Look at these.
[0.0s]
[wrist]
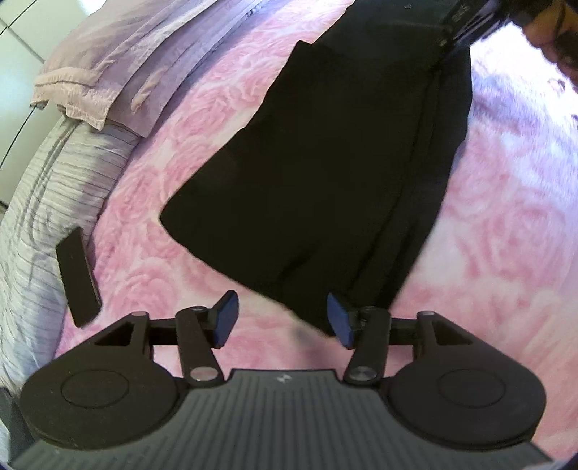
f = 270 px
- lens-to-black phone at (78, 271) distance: 36.8 cm
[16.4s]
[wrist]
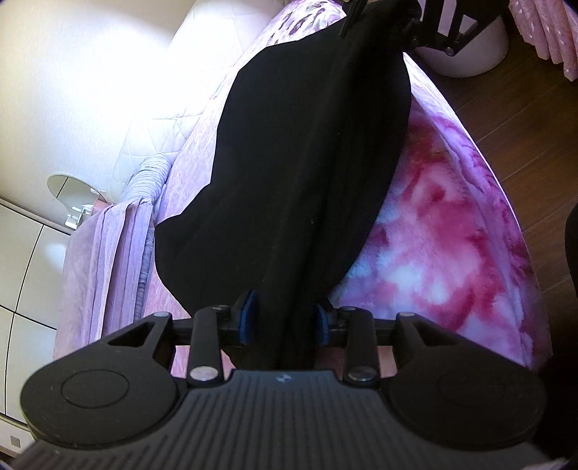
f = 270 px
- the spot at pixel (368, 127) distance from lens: 13.5 cm
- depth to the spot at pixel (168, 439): 3.9 cm
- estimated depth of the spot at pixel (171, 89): 81.7 cm
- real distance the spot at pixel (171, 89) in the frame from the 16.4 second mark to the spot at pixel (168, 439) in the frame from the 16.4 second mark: 104.2 cm
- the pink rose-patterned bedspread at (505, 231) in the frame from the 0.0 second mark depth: 16.2 cm
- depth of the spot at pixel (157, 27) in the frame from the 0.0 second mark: 38.5 cm
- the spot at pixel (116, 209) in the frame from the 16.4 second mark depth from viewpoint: 76.0 cm
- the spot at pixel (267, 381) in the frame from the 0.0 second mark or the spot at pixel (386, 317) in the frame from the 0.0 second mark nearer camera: The spot at pixel (267, 381) in the frame from the 0.0 second mark
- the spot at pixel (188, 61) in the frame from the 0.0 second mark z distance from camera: 46.7 cm
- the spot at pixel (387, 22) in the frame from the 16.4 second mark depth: 11.2 cm
